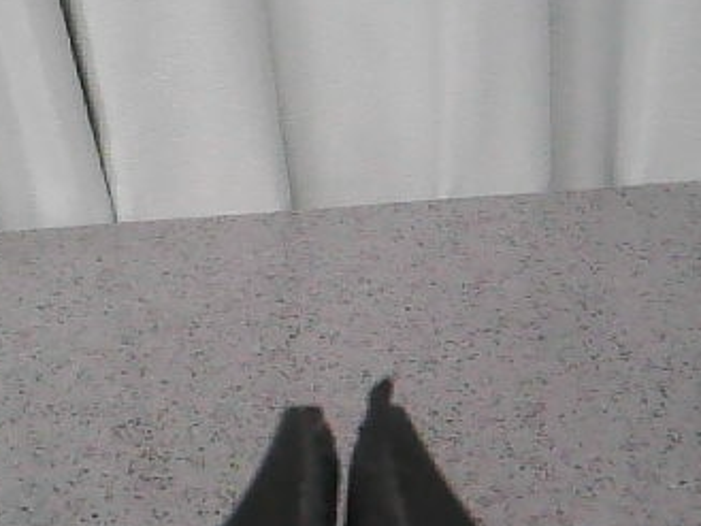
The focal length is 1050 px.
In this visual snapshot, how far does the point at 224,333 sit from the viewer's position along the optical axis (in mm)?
523

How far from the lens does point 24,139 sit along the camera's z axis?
0.59 metres

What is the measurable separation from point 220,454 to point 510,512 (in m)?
0.12

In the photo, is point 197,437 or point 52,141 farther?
point 52,141

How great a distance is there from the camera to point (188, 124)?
1.925 ft

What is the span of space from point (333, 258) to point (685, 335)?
0.19 m

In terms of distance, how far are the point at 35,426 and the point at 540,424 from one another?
0.22 metres

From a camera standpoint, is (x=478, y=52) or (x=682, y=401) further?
(x=478, y=52)

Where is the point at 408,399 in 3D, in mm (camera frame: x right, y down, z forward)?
(26, 61, 477)

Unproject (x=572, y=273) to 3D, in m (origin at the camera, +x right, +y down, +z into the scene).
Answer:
(0.117, 0.005, 0.556)

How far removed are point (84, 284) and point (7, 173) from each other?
0.298 ft

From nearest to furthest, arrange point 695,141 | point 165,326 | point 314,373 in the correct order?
point 314,373 → point 165,326 → point 695,141

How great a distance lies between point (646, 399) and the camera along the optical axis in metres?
0.47

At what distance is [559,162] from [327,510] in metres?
0.57

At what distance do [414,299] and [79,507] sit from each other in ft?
0.64

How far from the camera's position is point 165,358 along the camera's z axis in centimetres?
50.9

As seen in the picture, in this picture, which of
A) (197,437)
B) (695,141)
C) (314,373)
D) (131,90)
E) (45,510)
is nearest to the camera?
(45,510)

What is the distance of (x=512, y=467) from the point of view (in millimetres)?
439

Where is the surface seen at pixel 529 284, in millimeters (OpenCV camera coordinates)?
(93, 11, 550)

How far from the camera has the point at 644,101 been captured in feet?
1.98

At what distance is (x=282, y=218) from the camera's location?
24.19 inches

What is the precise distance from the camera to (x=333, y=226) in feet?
1.98

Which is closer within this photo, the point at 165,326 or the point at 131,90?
the point at 165,326
